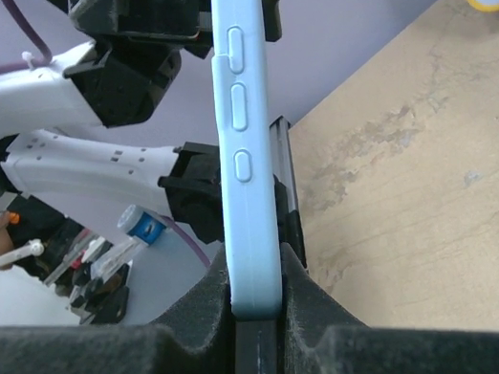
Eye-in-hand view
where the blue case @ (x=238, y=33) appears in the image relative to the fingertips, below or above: above
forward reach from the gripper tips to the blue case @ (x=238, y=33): 1.0 cm
